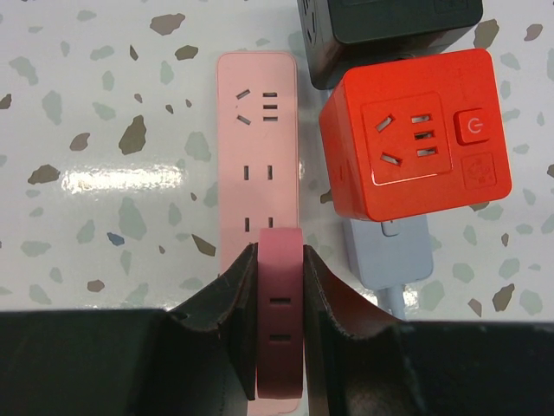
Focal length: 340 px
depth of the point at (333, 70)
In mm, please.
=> Roughly 152 millimetres.
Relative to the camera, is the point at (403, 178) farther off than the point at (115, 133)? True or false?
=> False.
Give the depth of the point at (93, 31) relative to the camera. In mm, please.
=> Maybe 201 millimetres.
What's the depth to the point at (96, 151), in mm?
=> It's 205 millimetres away.
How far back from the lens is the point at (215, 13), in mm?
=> Looks like 204 millimetres.
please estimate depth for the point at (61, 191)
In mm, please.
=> About 205 millimetres.
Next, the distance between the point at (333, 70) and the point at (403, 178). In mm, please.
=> ~61 millimetres
